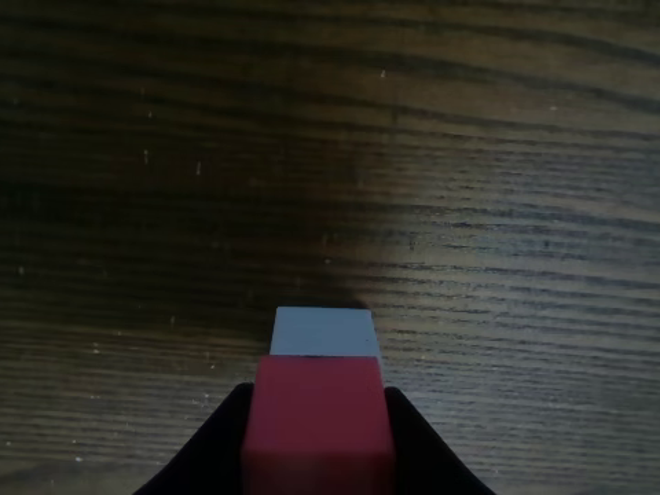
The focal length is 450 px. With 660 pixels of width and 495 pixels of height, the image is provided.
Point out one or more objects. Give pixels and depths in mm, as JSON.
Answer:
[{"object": "red cube", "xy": [315, 399], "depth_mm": 84}, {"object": "pale grey cube", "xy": [322, 332], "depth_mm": 111}]

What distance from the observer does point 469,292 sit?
0.123 m

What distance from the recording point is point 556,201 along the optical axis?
11.6cm

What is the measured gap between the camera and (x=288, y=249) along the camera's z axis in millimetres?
117

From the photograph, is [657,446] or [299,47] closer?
[299,47]

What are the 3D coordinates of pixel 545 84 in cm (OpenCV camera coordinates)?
(5.1, -3.8, 10.7)

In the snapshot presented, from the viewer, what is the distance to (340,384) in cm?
8.8

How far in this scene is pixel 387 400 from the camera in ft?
0.290

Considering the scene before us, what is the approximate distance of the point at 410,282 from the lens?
0.122 m

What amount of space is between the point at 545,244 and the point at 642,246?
0.027 metres

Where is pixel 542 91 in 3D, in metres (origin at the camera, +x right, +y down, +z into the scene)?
(0.050, -0.037, 0.107)

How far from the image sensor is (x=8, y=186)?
0.354 ft

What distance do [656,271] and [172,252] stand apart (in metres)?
0.130

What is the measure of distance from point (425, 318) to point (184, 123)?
81 millimetres

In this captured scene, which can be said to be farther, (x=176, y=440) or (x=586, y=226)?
(x=586, y=226)

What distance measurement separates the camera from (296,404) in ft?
0.272

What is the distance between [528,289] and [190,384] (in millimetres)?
100

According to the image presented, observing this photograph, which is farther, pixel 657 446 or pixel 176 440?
pixel 657 446
